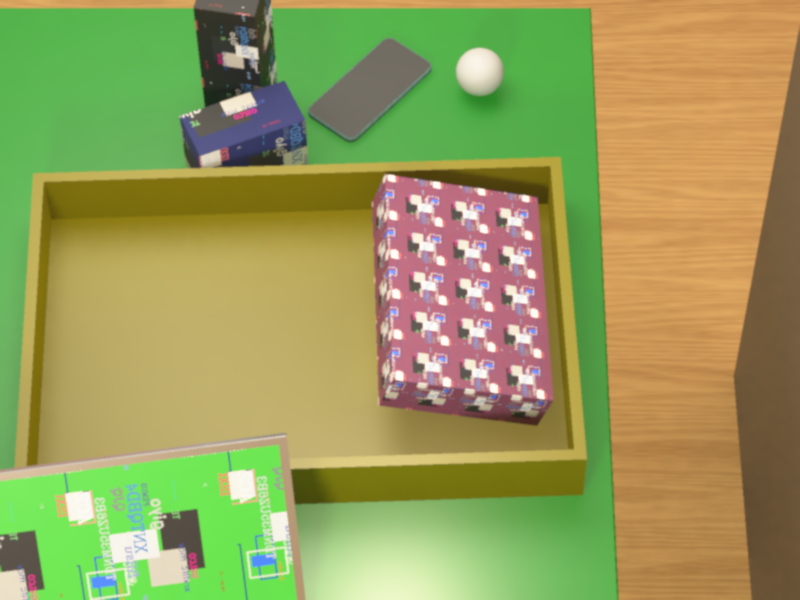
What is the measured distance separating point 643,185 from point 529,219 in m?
1.195

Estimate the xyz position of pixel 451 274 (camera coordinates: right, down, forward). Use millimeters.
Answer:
(56, -28, 2745)

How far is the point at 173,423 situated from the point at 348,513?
0.223m

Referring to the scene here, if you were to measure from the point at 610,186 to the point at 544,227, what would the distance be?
1122mm

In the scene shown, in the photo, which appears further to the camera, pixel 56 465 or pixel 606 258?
pixel 606 258

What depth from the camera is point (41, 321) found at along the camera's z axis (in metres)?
2.780

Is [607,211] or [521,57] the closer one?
[521,57]

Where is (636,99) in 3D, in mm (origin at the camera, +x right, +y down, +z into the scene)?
(386, -328, 4088)

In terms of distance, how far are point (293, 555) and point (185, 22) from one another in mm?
801

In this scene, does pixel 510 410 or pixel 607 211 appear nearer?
pixel 510 410

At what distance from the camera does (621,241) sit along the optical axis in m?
3.926

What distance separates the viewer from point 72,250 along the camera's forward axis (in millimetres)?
2870

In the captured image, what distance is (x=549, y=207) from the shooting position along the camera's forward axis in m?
2.878

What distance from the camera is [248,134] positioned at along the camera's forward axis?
2853 mm

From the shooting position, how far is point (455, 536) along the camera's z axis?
2658mm

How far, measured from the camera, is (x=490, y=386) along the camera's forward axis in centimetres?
267.5

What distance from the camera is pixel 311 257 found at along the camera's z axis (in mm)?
2861
